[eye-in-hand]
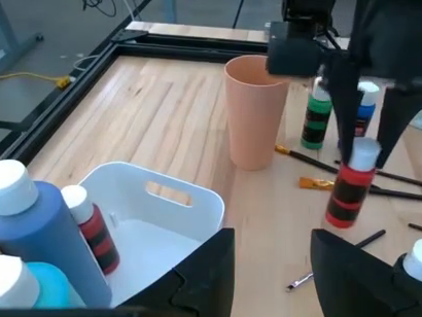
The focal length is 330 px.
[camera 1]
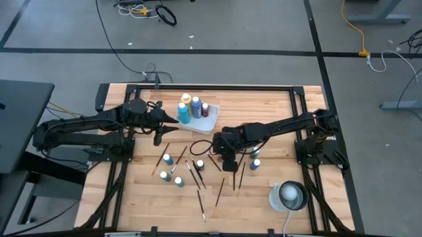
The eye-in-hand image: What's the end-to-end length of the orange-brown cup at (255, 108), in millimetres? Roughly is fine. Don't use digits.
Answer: One hundred forty-four millimetres.
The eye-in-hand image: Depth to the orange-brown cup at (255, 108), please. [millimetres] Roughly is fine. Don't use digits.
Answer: Three hundred seventy-nine millimetres.
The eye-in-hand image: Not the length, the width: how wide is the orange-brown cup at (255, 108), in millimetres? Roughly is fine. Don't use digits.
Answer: Sixty-eight millimetres.
